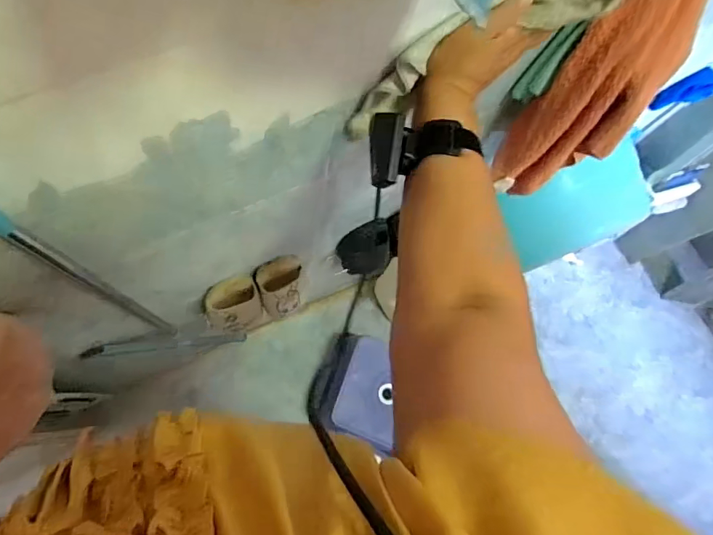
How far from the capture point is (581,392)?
60.47 inches

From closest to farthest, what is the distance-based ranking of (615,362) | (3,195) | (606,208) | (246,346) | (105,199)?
1. (3,195)
2. (105,199)
3. (606,208)
4. (246,346)
5. (615,362)

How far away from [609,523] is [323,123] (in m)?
0.41

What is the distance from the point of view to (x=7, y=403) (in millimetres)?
507

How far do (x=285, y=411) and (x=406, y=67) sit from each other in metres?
1.19

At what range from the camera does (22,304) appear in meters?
0.52

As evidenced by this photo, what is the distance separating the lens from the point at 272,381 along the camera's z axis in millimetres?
1411

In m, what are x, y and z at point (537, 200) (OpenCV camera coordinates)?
(0.408, -0.160, 1.104)

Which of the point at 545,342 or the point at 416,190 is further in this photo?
the point at 545,342

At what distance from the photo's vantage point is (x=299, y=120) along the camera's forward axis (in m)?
0.46

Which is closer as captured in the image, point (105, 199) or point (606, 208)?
point (105, 199)

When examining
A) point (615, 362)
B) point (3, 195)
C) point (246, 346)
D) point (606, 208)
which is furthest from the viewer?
point (615, 362)

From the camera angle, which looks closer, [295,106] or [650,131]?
[295,106]

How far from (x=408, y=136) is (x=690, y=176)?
1284mm

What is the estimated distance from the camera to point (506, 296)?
0.36 m

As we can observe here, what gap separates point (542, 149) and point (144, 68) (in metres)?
0.56

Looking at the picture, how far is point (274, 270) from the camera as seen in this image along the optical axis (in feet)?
2.92

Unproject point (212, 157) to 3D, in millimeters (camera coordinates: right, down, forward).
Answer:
(-149, -113, 447)

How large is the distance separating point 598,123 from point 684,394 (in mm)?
1274

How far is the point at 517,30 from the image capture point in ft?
1.45

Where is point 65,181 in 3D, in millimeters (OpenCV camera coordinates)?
(-254, -75, 365)

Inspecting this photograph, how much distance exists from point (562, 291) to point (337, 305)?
79.4 centimetres

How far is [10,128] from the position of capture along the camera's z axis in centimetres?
28.7
